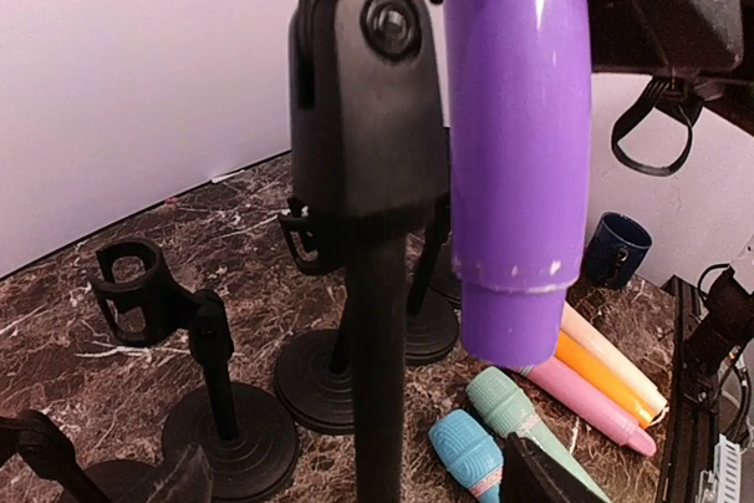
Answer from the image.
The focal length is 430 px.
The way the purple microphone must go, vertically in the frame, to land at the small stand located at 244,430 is down.
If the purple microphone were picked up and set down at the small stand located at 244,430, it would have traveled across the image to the left.
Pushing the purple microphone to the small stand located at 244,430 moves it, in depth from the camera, farther
